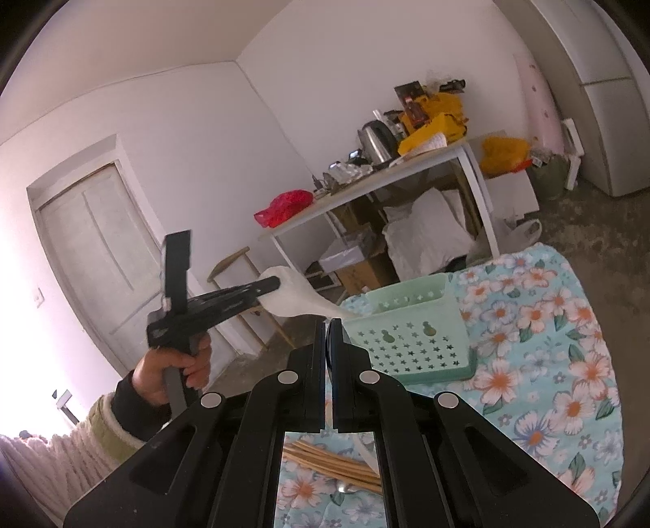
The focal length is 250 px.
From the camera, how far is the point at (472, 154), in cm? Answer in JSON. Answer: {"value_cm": 107.3}
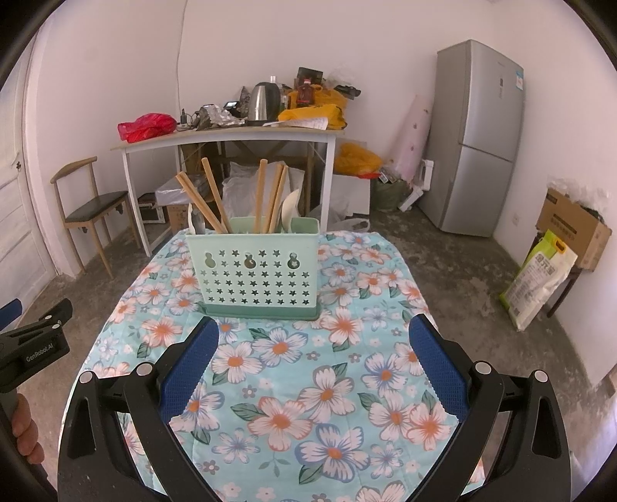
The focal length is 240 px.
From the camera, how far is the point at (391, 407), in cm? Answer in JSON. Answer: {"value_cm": 23.6}
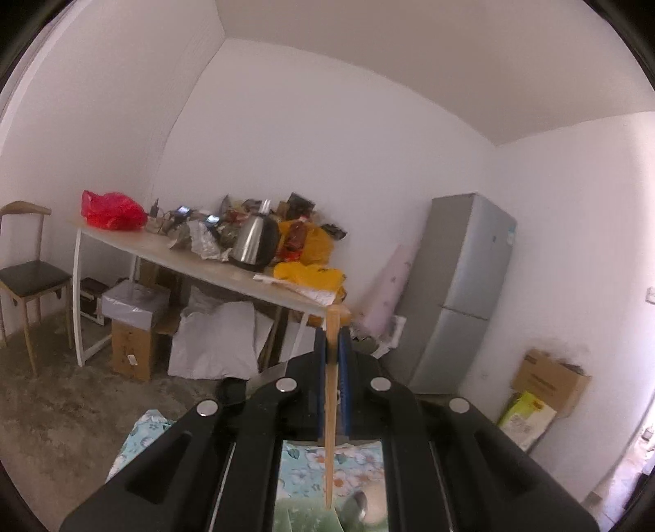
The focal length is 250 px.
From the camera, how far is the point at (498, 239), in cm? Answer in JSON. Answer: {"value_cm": 162.4}
